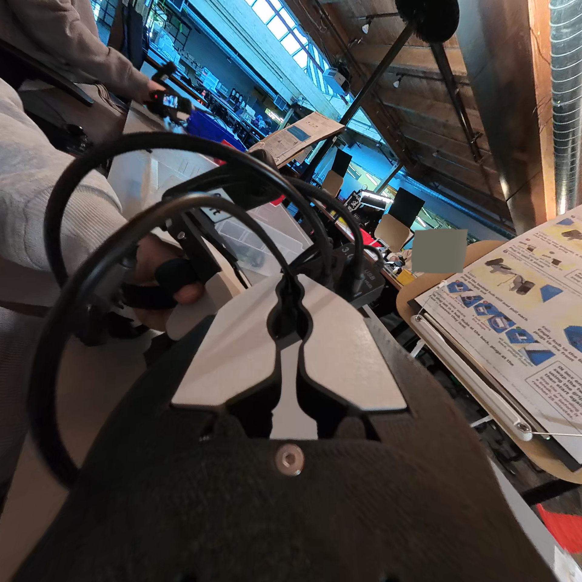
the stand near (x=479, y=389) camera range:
0.356 m
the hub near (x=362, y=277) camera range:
0.148 m
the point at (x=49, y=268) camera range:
0.206 m
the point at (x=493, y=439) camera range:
2.735 m
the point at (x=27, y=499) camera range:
0.130 m
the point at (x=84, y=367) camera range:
0.190 m
